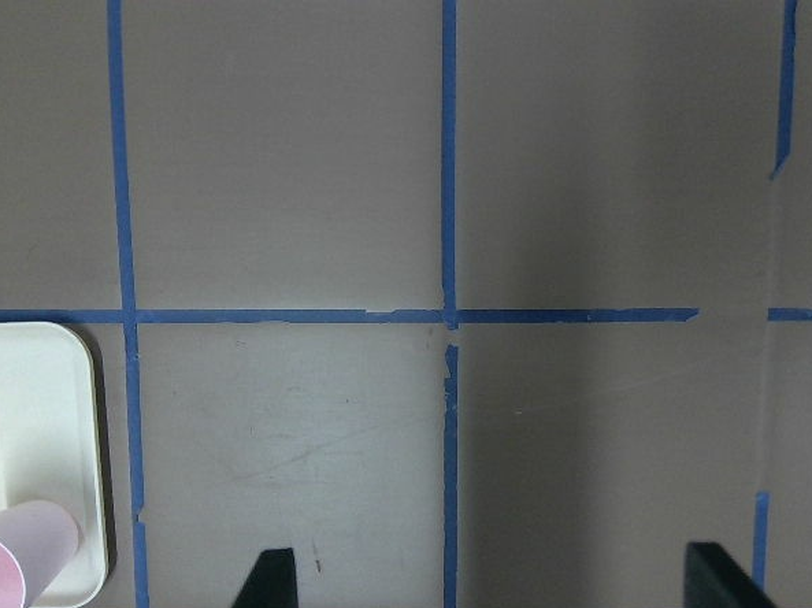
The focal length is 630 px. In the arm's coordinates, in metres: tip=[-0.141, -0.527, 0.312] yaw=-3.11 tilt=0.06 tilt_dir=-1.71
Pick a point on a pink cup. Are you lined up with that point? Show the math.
Pink cup: pixel (37, 533)
Where the gripper would land: (454, 383)
Offset right in the picture ~ -0.293 m
Offset up in the picture ~ -0.093 m
Picture right, in the arm's axes = (cos(yaw), sin(yaw)) = (cos(-3.11), sin(-3.11)) = (-1.000, -0.032)
Picture up, in the arm's axes = (-sin(yaw), cos(yaw)) = (0.032, -1.000)
Move = offset right * picture right + offset up * picture up = -0.293 * (-1.000, -0.032) + (-0.093) * (0.032, -1.000) = (0.290, 0.102) m
Target = tip + move = (-0.141, -0.527) + (0.290, 0.102) = (0.149, -0.425) m
Length of the move = sqrt(0.290**2 + 0.102**2) = 0.307 m
Lined up (within 0.02 m)? 0.307 >= 0.02, so no
